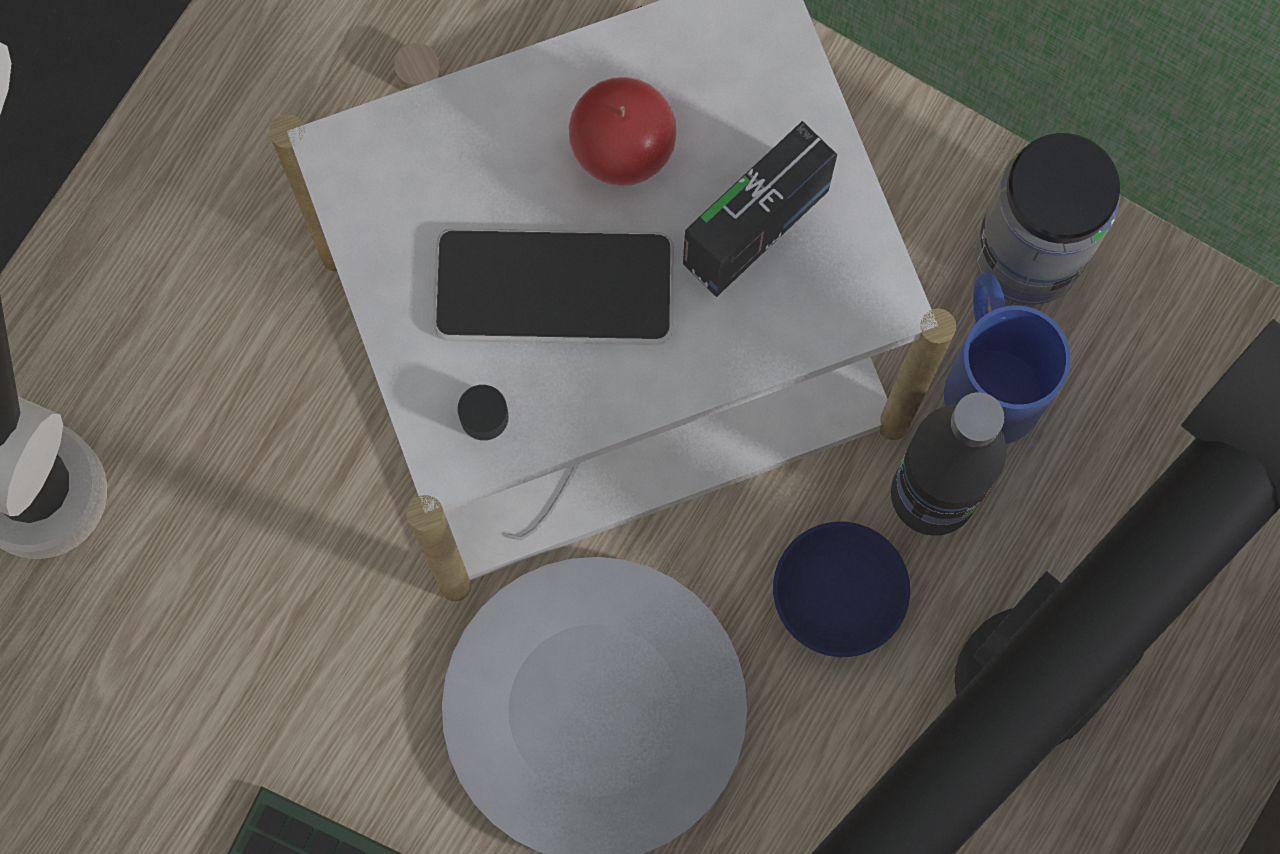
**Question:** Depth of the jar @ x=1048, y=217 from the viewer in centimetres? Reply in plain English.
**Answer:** Depth: 162 cm.

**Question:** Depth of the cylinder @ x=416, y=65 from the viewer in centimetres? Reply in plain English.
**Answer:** Depth: 178 cm.

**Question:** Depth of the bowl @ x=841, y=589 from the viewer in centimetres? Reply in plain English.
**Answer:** Depth: 172 cm.

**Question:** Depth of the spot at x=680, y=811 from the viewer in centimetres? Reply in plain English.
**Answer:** Depth: 167 cm.

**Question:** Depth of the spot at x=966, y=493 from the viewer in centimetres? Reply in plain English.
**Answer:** Depth: 159 cm.

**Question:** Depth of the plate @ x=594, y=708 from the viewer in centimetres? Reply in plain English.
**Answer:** Depth: 170 cm.

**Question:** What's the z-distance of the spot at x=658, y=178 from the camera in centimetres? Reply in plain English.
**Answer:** Estimated at 151 cm.

